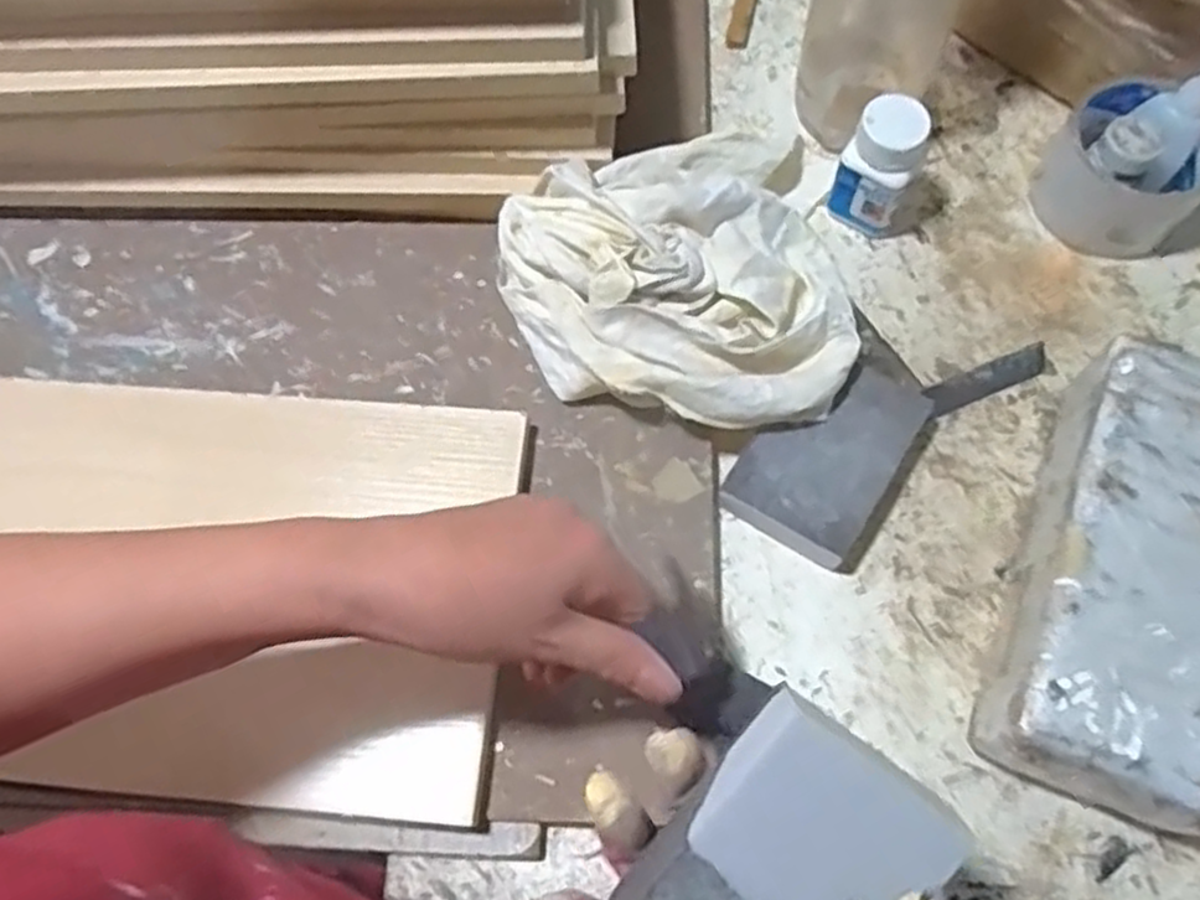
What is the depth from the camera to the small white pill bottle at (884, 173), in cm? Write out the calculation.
Edge pixels: (914, 98), (848, 226)
Physical size parallel to the image plane ≈ 8.0 cm
Size in the image = √((914 − 848)² + (226 − 98)²) = 144 px
Focal length ≈ 910 px
Distance = focal length × physical size ÷ size in the image = 910 × 8.0 ÷ 144 = 50.6 cm
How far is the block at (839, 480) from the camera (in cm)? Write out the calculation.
Edge pixels: (875, 370), (777, 541)
Physical size parallel to the image plane ≈ 10.1 cm
Size in the image = √((875 − 777)² + (541 − 370)²) = 197 px
Distance = focal length × physical size ÷ size in the image = 910 × 10.1 ÷ 197 = 46.7 cm
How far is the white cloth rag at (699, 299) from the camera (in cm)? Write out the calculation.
Edge pixels: (498, 286), (845, 286)
Physical size parallel to the image plane ≈ 18.3 cm
Size in the image = 845 − 498 = 347 px
Distance = focal length × physical size ÷ size in the image = 910 × 18.3 ÷ 347 = 48.0 cm
